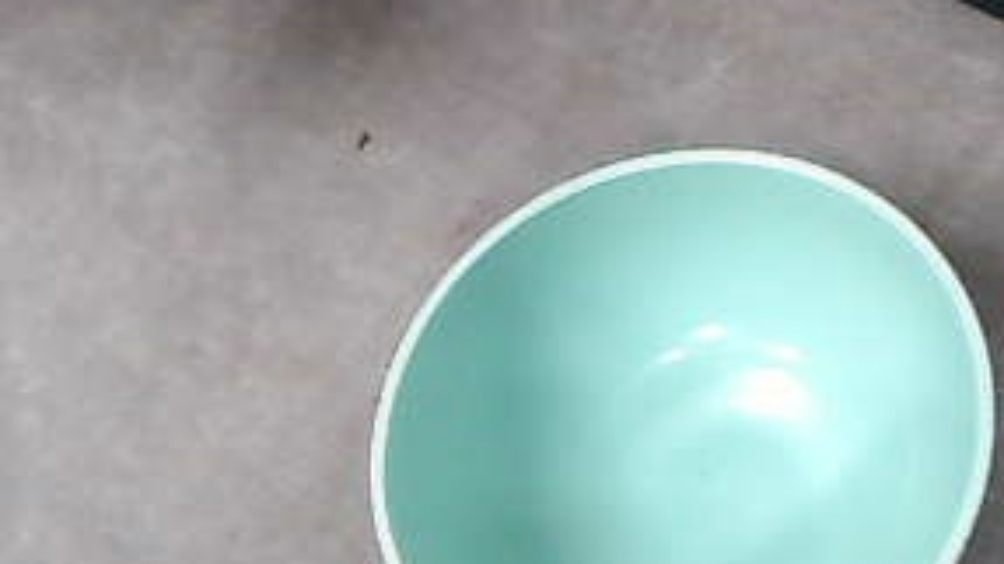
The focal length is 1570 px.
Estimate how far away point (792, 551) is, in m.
0.334
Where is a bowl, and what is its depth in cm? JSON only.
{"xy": [683, 429], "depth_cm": 35.1}
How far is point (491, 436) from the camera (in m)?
0.341
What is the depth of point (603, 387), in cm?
35.2
